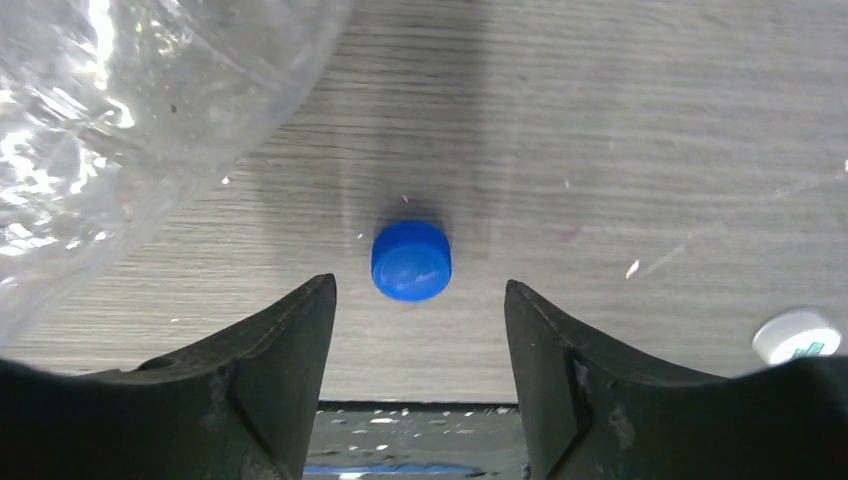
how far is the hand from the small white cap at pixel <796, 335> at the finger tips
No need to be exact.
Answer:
18 cm.
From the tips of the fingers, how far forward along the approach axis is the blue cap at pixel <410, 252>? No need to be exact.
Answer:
1 cm.
